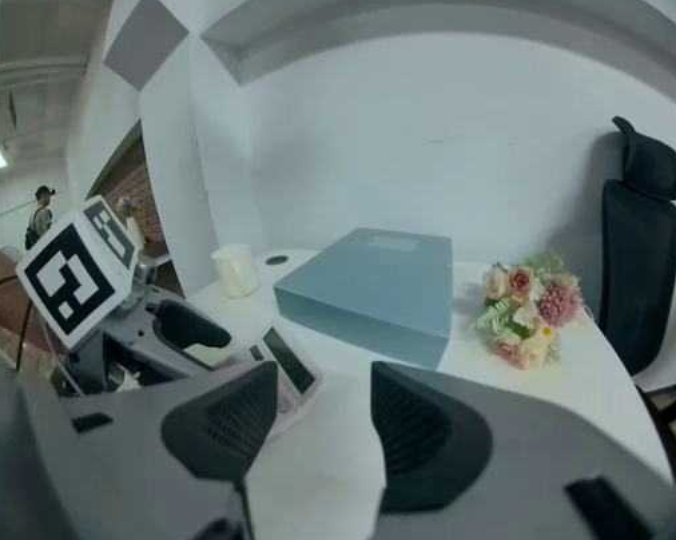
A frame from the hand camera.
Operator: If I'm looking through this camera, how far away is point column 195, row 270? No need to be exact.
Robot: Approximately 66 centimetres.
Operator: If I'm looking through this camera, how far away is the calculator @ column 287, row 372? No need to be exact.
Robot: Approximately 19 centimetres.
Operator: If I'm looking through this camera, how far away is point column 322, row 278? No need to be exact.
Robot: Approximately 31 centimetres.
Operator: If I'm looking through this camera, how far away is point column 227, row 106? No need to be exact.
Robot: Approximately 47 centimetres.
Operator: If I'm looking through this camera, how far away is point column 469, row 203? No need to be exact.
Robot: Approximately 46 centimetres.
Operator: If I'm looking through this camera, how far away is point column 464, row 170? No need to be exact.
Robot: Approximately 43 centimetres.
